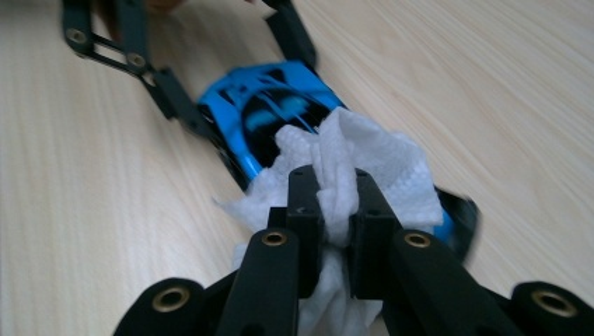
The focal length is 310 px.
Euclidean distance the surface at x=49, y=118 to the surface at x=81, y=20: 8.0 centimeters
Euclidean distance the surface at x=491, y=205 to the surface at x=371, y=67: 11.1 centimeters
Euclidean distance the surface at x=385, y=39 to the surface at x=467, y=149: 10.2 centimeters
